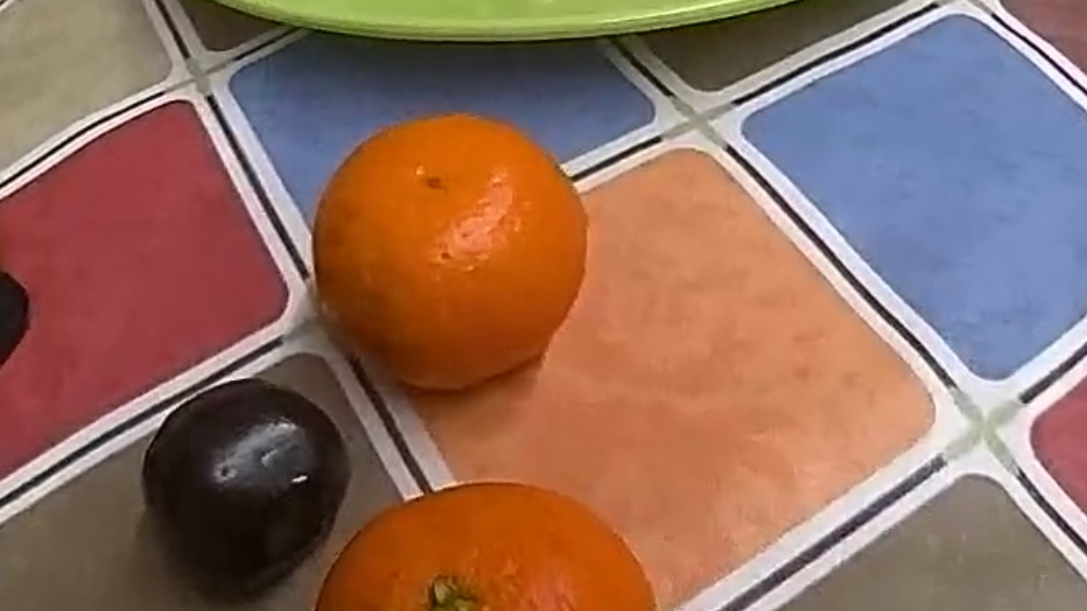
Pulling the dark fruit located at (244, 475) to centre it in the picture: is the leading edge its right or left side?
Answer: Right.
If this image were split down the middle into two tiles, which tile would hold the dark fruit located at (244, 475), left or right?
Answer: Left.
